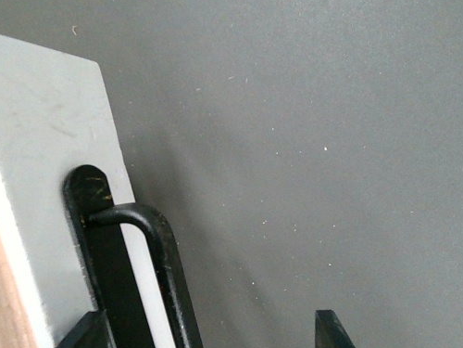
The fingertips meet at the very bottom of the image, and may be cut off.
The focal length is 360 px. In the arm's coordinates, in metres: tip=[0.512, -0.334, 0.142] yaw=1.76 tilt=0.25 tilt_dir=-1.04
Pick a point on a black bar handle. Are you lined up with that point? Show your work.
Black bar handle: pixel (167, 278)
Where the gripper would land: (264, 240)
Offset right in the picture: about -0.018 m
Offset up in the picture: about 0.028 m (measured in the arm's xy plane; from this camera angle, the point appears below the landing spot)
Picture right, in the arm's axes = (cos(yaw), sin(yaw)) = (cos(1.76), sin(1.76)) = (-0.188, 0.982)
Picture up, in the arm's axes = (-sin(yaw), cos(yaw)) = (-0.982, -0.188)
Move = offset right * picture right + offset up * picture up = -0.018 * (-0.188, 0.982) + 0.028 * (-0.982, -0.188) = (-0.024, -0.023) m
Target = tip + move = (0.512, -0.334) + (-0.024, -0.023) = (0.488, -0.357) m
Distance to move = sqrt((-0.024)^2 + (-0.023)^2) = 0.033 m
Lined up (within 0.02 m)? 0.033 >= 0.02, so no
